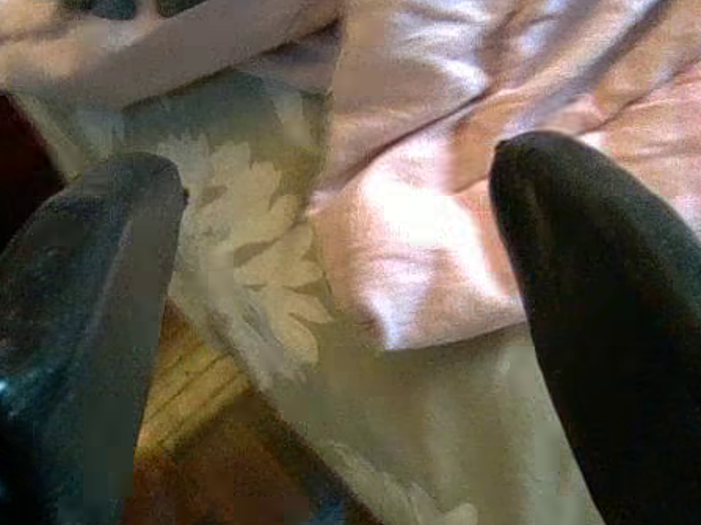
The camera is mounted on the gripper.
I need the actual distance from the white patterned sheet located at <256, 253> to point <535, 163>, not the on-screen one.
13.8 centimetres
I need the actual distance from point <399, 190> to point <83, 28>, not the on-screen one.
9.5 centimetres
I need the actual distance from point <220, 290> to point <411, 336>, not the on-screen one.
9.3 centimetres
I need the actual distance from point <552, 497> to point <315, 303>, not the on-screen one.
8.8 centimetres
